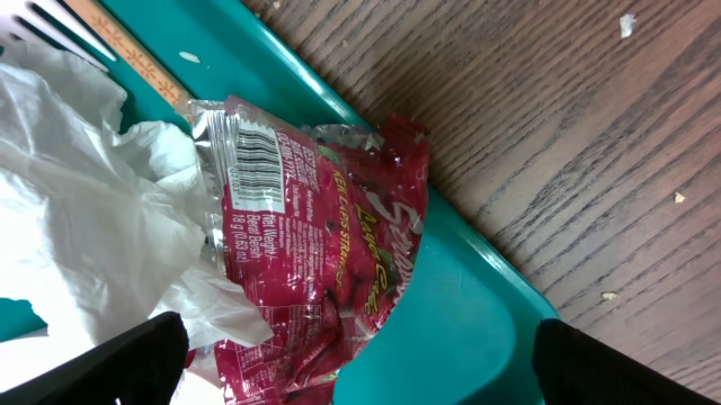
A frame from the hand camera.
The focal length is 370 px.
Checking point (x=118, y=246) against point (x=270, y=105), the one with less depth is point (x=118, y=246).
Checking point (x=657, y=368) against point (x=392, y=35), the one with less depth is point (x=392, y=35).
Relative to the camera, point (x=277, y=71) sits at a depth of 11.6 cm.
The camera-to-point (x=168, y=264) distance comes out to 10.3 cm.
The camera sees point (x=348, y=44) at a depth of 11.6 cm.
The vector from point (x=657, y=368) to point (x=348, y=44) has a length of 17.7 cm.
